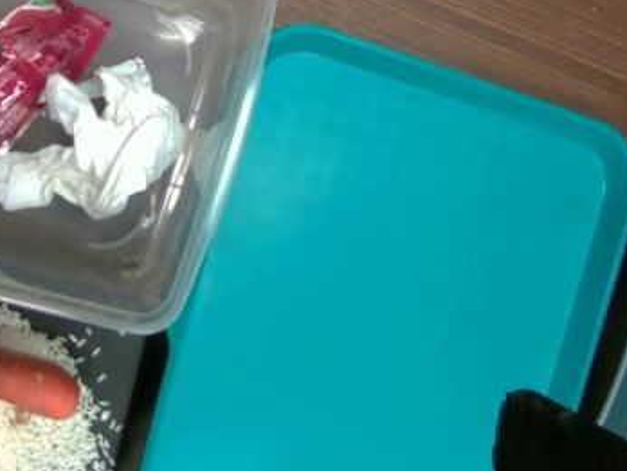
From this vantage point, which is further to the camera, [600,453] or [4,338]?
[4,338]

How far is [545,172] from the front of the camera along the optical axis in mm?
443

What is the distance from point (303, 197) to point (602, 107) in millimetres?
235

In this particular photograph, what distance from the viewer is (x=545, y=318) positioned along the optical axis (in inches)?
18.01

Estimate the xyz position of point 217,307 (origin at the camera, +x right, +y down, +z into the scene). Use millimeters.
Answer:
(-63, 46, 377)

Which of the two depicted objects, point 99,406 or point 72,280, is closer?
point 72,280

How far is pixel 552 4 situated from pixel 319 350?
11.48 inches

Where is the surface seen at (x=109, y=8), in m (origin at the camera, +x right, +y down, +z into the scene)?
(-0.121, -0.135, 0.328)

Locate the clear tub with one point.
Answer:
(218, 148)

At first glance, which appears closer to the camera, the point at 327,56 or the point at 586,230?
the point at 327,56

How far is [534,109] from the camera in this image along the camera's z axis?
1.383ft

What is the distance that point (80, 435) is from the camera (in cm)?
35.4

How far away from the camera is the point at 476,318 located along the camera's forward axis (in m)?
0.439

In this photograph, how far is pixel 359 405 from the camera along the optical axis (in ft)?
1.371

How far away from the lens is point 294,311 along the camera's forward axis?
39.5cm

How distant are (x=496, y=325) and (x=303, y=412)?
0.152m

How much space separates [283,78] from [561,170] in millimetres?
214

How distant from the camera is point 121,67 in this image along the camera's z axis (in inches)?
12.43
